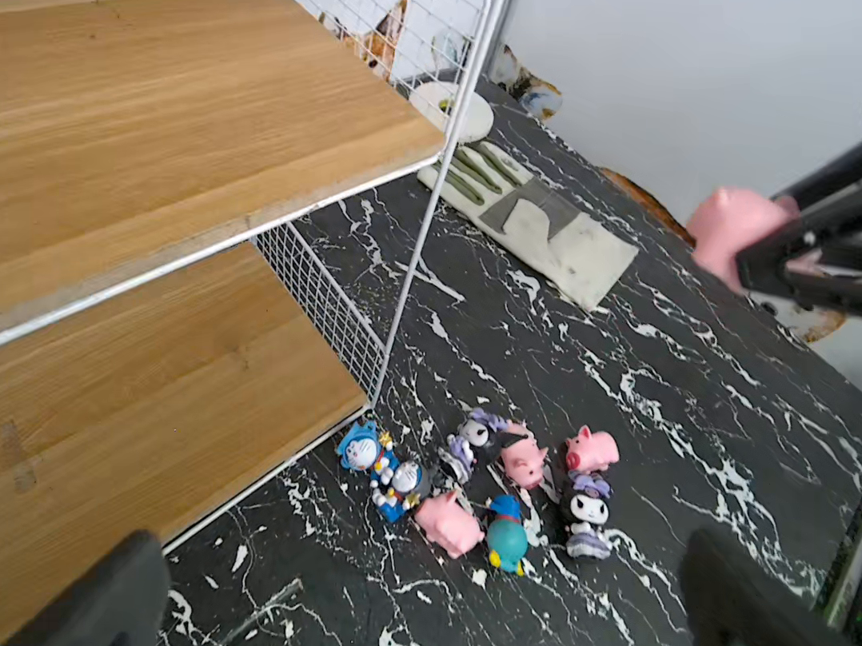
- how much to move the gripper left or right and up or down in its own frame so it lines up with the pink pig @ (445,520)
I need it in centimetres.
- It's 1.3cm to the right and 23.8cm down in the gripper's frame.
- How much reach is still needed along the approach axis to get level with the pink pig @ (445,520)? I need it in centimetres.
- Estimated 19.5cm.
